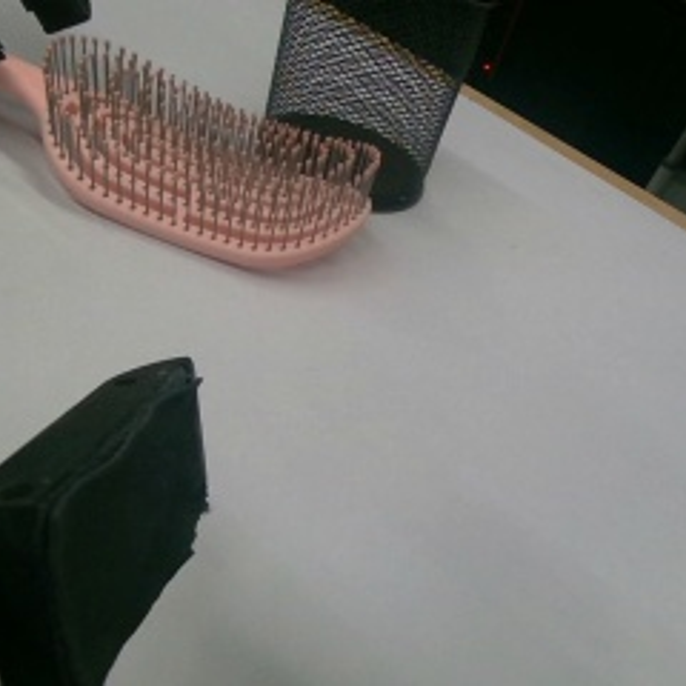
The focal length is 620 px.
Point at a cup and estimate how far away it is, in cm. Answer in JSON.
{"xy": [381, 87], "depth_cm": 25.5}
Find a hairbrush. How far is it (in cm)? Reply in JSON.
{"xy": [204, 172], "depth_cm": 22.3}
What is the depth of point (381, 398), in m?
0.198
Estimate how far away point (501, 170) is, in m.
0.379
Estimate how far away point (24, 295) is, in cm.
17.8
